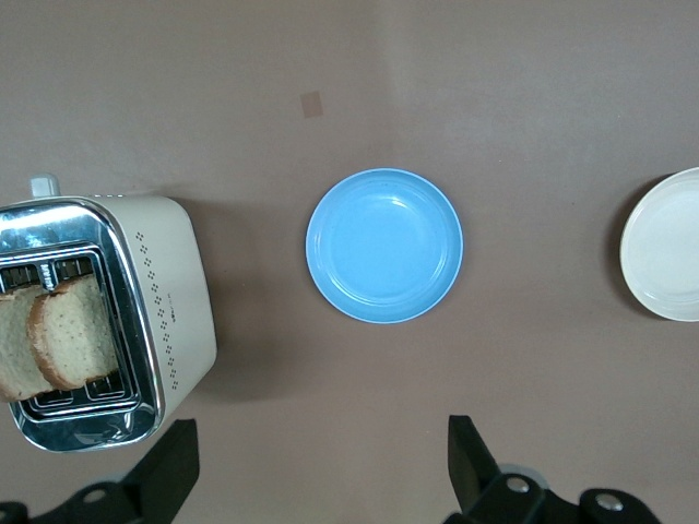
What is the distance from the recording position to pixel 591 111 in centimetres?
52.4

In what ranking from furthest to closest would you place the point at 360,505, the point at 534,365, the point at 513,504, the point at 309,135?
1. the point at 360,505
2. the point at 534,365
3. the point at 309,135
4. the point at 513,504

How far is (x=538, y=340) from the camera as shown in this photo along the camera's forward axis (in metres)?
0.576

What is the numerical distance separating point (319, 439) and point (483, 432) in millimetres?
235

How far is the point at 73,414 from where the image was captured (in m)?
0.414

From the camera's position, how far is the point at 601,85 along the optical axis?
0.519 m

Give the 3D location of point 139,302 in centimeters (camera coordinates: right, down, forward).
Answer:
(-20.2, 3.4, 39.7)

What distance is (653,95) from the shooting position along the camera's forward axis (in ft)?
1.704

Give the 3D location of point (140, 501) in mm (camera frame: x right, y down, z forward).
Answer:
(-56, 62, 110)

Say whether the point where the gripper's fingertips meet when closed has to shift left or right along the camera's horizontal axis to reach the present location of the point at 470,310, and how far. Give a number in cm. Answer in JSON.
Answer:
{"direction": "right", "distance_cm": 16.8}

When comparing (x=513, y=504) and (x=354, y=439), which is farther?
(x=354, y=439)

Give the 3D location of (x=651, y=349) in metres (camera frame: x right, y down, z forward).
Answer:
(0.410, 0.115, 0.576)

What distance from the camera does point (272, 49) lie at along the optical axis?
517mm

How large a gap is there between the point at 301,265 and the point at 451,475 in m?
0.439

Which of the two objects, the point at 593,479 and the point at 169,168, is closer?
the point at 169,168

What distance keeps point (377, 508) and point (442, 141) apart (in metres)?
0.532

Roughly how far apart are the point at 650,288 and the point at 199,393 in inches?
24.79

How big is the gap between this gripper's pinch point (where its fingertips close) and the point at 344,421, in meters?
0.466

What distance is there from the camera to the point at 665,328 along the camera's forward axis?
0.570m

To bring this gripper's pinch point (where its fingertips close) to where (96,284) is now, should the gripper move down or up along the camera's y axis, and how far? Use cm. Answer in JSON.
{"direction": "up", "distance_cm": 4.5}

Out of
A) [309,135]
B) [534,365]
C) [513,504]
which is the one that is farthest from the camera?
[534,365]

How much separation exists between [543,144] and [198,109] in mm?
438

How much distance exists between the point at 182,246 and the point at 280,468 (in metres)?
0.355

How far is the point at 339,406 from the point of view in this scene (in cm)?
59.8

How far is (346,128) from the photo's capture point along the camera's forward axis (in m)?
0.532

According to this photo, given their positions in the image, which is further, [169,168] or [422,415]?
[422,415]

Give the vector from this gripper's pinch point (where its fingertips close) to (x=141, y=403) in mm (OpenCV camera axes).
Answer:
(-198, 72, 249)
